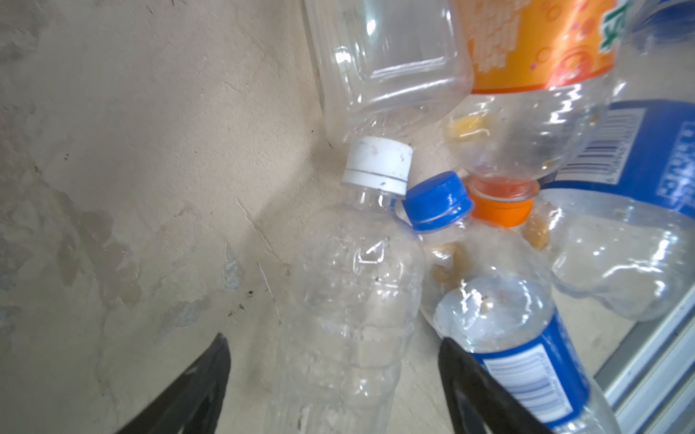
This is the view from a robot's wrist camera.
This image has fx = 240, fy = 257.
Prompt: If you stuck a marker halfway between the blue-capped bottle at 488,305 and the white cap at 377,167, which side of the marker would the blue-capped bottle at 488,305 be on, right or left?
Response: right

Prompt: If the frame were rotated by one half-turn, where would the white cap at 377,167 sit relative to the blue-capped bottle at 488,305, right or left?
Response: right

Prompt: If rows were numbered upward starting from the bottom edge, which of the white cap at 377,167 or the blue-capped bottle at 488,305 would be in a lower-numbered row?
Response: the blue-capped bottle

